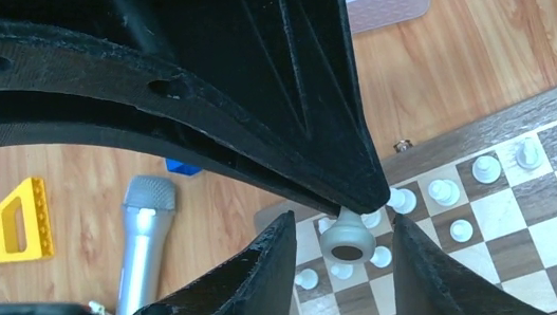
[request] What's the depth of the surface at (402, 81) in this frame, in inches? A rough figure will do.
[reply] I'd estimate 15 inches.
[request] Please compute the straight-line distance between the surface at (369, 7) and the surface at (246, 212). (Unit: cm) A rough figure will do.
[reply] Somewhere around 21 centimeters.
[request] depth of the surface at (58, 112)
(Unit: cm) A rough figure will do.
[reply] Its depth is about 12 centimeters.
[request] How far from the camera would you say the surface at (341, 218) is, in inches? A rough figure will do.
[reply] Approximately 6 inches.
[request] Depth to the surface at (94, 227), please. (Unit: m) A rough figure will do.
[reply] That's 0.53 meters.
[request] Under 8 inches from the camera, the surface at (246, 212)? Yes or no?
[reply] No.
